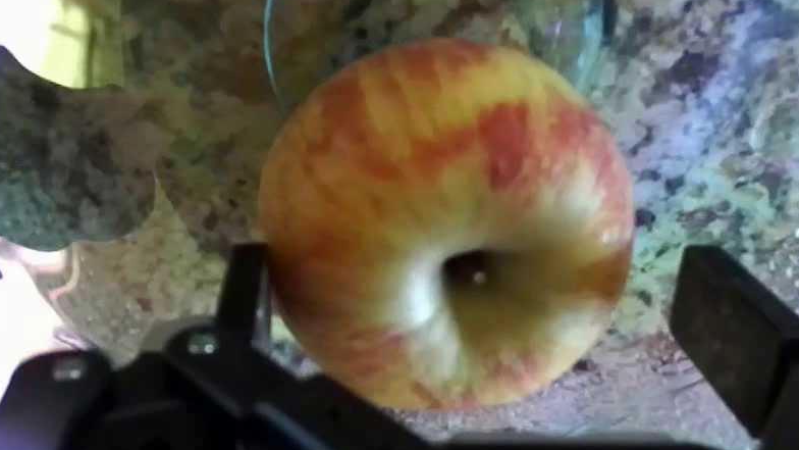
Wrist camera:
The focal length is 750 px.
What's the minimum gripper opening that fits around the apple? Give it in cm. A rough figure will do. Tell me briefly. The estimated width of the apple is 7 cm.
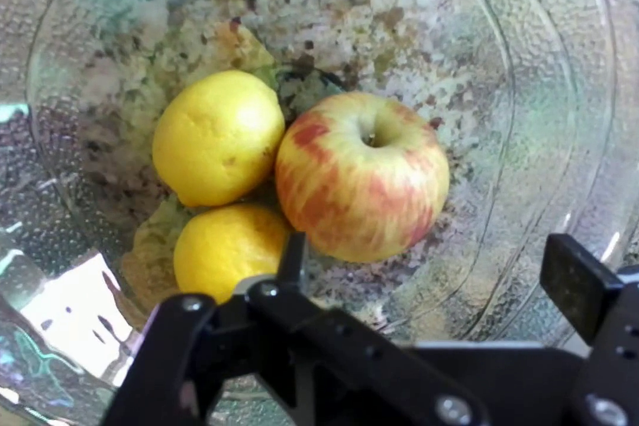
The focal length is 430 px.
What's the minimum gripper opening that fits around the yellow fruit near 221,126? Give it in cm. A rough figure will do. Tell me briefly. The estimated width of the yellow fruit near 221,126 is 7 cm.
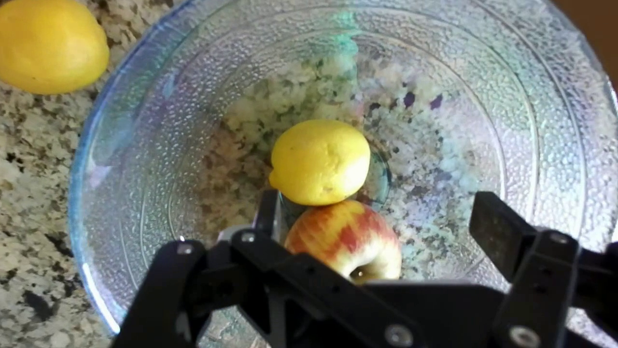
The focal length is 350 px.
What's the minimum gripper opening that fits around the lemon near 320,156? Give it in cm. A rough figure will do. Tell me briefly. The estimated width of the lemon near 320,156 is 6 cm.
